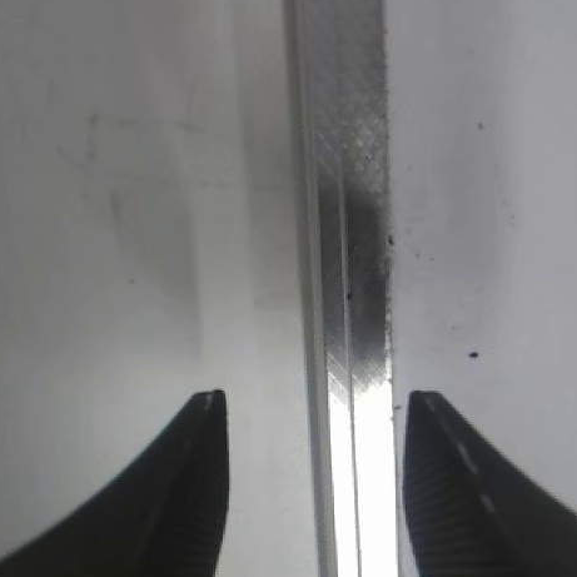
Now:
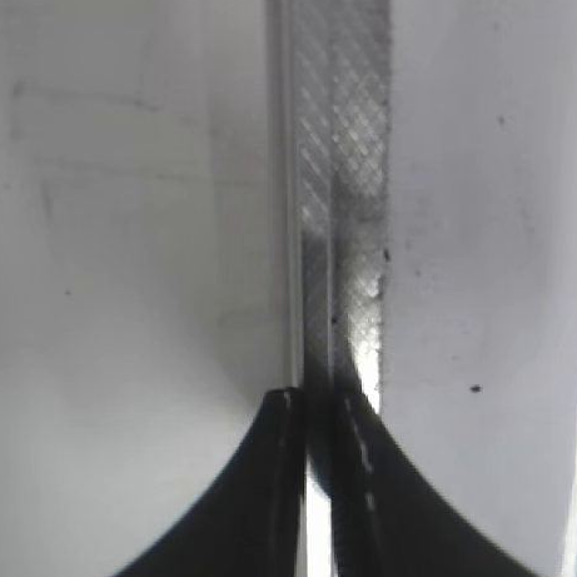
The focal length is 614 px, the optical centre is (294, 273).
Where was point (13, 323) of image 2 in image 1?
[90, 308]
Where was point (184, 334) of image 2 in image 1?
[227, 314]
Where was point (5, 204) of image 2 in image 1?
[84, 211]
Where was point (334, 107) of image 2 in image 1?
[343, 121]
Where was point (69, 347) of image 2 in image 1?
[134, 327]
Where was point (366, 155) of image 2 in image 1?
[370, 159]
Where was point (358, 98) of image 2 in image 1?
[361, 113]
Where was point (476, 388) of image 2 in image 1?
[473, 354]
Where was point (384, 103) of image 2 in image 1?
[383, 116]
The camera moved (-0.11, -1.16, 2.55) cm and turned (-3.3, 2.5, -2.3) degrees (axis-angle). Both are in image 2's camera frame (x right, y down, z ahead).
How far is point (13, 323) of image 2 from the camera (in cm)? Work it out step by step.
Same point in image 1: (90, 308)
Lens distortion: small
Corrected for the turn = (90, 308) rotated by (3.3, -2.5, 2.3) degrees = (60, 264)
Disparity in y = 264 − 323 = -59 px
Pixels from centre = 264 − 273 = -9 px
Depth = (focal length × move down − pixels from centre × move ahead) ÷ disparity = (614 × (-1.16) − (-9) × 2.55) ÷ (-59) = (-712.24 − (-22.95)) ÷ (-59) = -689.29 ÷ (-59) = 11.7 cm
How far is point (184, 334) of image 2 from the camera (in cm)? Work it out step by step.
Same point in image 1: (227, 314)
Lens distortion: small
Corrected for the turn = (227, 314) rotated by (3.3, -2.5, 2.3) degrees = (199, 275)
Disparity in y = 275 − 334 = -59 px
Pixels from centre = 275 − 273 = 2 px
Depth = (focal length × move down − pixels from centre × move ahead) ÷ disparity = (614 × (-1.16) − 2 × 2.55) ÷ (-59) = (-712.24 − 5.1) ÷ (-59) = -717.34 ÷ (-59) = 12.2 cm
